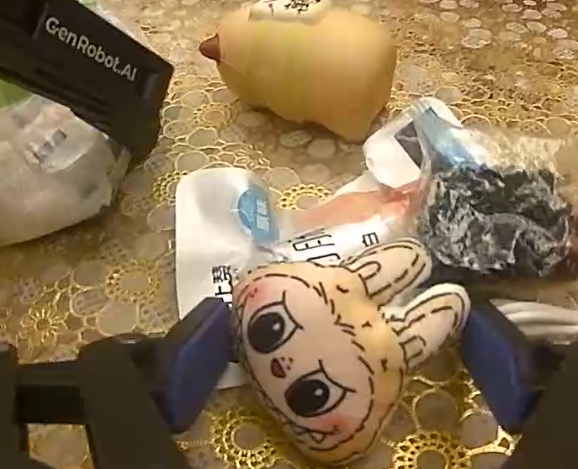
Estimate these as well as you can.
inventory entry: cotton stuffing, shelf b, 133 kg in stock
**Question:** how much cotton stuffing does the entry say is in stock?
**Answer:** the entry lists 133 kg of cotton stuffing.

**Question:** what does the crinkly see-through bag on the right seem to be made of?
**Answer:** clear thin plastic

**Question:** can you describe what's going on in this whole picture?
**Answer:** a gripper with blue pads is positioned around a cartoon-faced toy with long ears on a gold patterned surface. behind it are a white package with printed characters, a clear bag with something dark inside, and a yellowish rounded object with a brown tip. another black device with white lettering pokes in at the upper left.

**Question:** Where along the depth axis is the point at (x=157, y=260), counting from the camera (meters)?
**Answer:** 0.204 meters

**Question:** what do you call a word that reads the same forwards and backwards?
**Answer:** it's called a palindrome.

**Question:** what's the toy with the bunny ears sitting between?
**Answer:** it's between the two blue-tipped jaws of the gripper.

